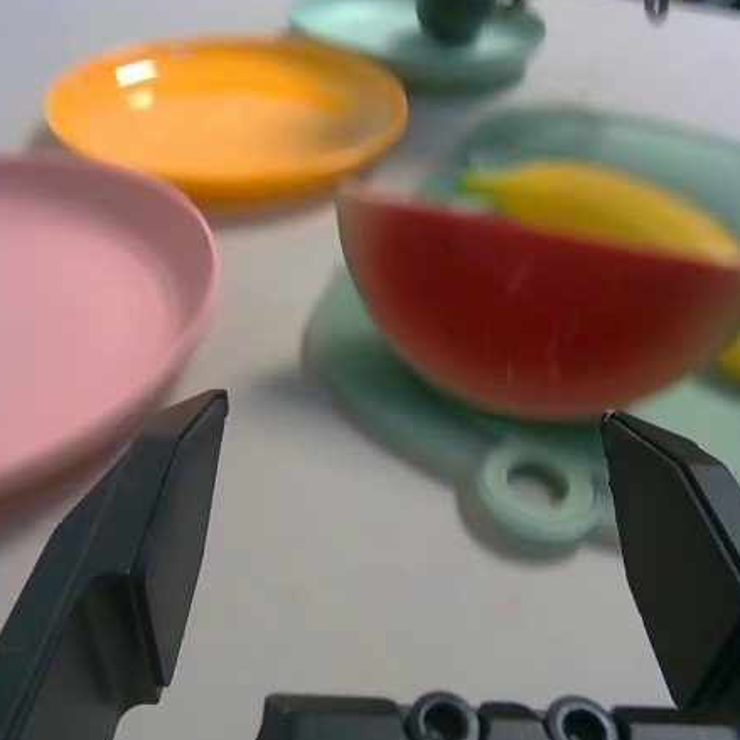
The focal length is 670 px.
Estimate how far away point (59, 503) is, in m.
0.207
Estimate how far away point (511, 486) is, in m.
0.216
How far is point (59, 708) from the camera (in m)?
0.070
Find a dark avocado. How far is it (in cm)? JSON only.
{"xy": [454, 9], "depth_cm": 50.6}
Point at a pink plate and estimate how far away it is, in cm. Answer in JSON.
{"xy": [16, 304], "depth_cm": 26.4}
